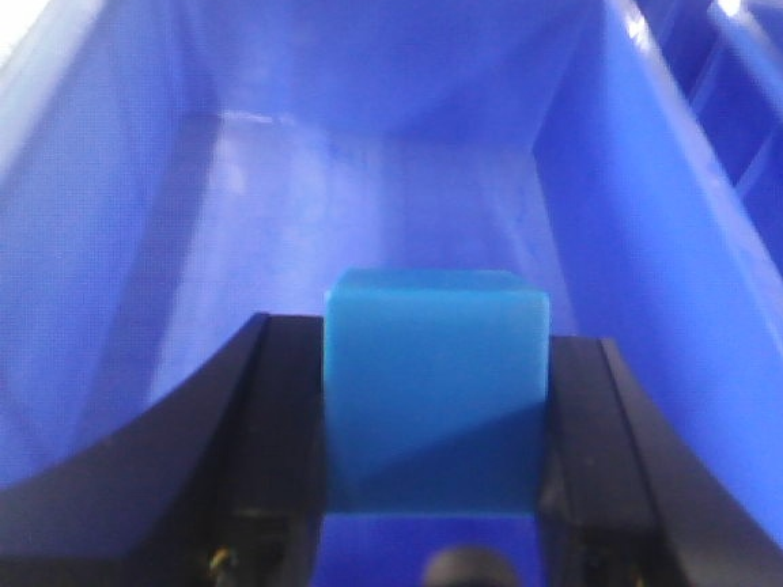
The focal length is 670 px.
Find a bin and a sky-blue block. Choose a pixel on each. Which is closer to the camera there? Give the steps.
Bin: at (267, 114), depth ~ 56.9 cm
Sky-blue block: at (437, 356), depth ~ 9.5 cm
Depths: 9.5 < 56.9
Answer: sky-blue block
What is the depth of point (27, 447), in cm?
31.7
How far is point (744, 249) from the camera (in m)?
0.321
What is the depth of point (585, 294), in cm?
47.8
